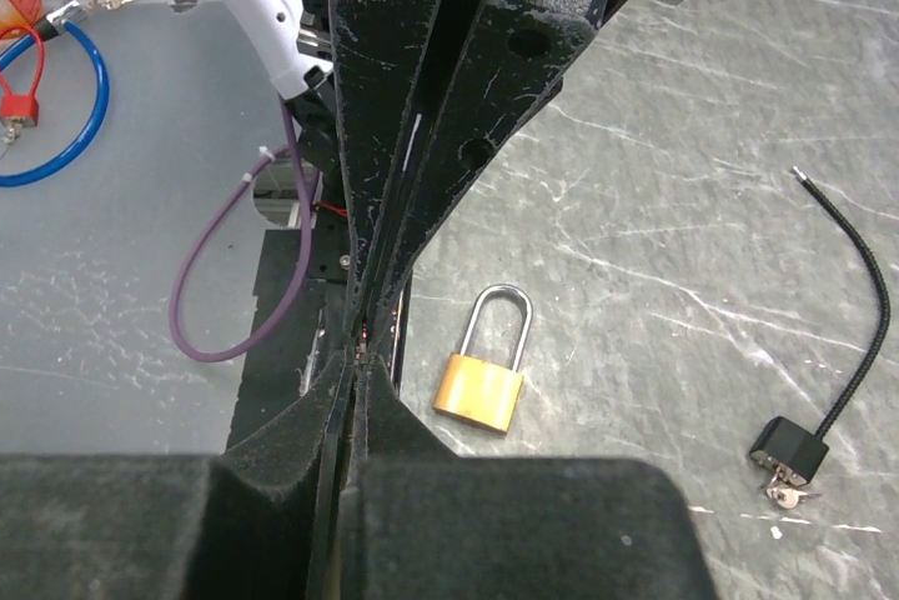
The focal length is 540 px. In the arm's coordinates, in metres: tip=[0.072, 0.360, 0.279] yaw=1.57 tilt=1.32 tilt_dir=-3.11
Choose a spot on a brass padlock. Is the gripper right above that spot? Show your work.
Brass padlock: at (478, 391)
Going straight down, the gripper lands at: (420, 485)
Gap right in the image ~ 0.046 m
Gap up in the image ~ 0.061 m
Image right, in the arm's axes = (cos(yaw), sin(yaw)) = (cos(1.57), sin(1.57)) = (0.001, 1.000)
Image up, in the arm's axes = (-sin(yaw), cos(yaw)) = (-1.000, 0.001)
Move = gap right * image right + gap up * image up = 0.046 * (0.001, 1.000) + 0.061 * (-1.000, 0.001) = (-0.061, 0.046) m
New position = tip + move = (0.072, 0.360) + (-0.061, 0.046) = (0.011, 0.406) m
Length of the move = sqrt((-0.061)**2 + 0.046**2) = 0.076 m
Lined up (within 0.02 m)? 0.076 >= 0.02, so no
